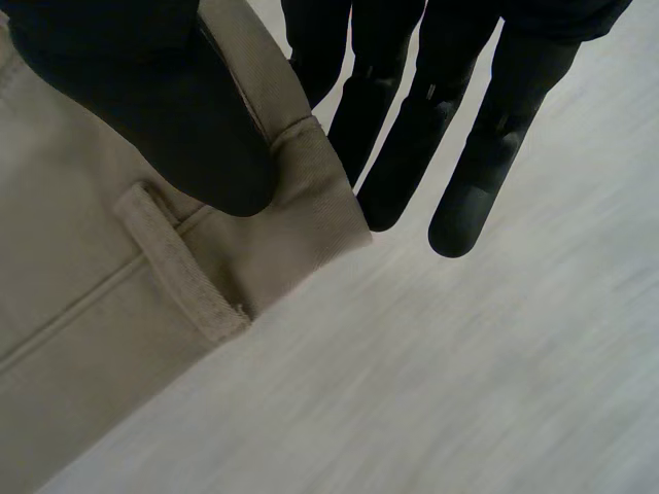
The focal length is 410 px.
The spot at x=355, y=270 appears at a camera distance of 527mm.
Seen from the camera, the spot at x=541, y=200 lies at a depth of 558mm.
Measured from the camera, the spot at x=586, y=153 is 567mm away.
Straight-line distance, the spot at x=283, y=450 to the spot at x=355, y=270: 236mm.
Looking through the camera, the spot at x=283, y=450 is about 484mm away.
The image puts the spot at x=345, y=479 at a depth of 496mm.
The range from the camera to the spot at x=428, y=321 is 531mm.
